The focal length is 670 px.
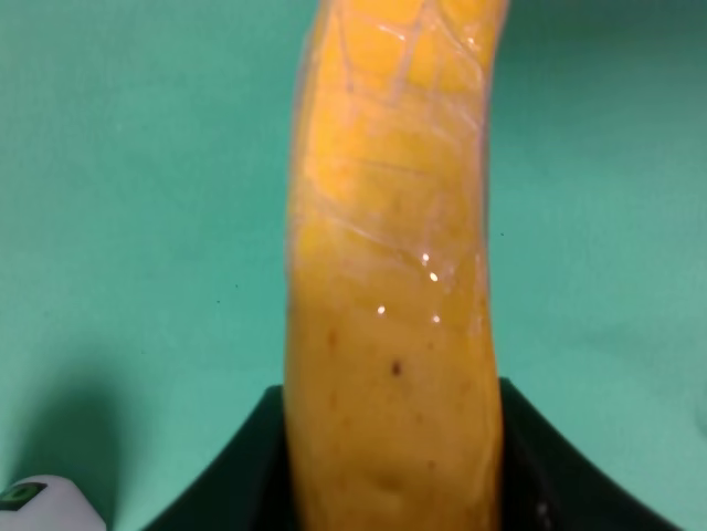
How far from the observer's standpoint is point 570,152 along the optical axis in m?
0.30

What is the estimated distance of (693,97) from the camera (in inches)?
11.47

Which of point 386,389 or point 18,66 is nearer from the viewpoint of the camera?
point 386,389

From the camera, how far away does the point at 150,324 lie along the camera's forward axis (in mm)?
322

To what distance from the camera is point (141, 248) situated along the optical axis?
1.041ft

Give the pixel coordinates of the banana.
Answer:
(392, 277)

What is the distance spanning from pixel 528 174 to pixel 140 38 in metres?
0.18

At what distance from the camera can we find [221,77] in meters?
0.30

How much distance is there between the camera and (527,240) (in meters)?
0.30

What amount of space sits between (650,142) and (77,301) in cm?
27.1

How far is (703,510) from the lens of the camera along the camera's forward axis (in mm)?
312

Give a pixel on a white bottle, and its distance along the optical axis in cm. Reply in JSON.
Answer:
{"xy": [45, 503], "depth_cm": 30.5}

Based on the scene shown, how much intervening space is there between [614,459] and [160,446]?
0.703 ft

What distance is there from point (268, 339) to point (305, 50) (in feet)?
0.44

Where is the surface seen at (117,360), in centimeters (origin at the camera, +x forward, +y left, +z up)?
(32.5, 11.3, -4.7)

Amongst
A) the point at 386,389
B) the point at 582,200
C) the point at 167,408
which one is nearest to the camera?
the point at 386,389

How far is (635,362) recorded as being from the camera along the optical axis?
0.31m

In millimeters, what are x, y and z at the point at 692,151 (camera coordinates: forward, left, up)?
(294, -147, 48)
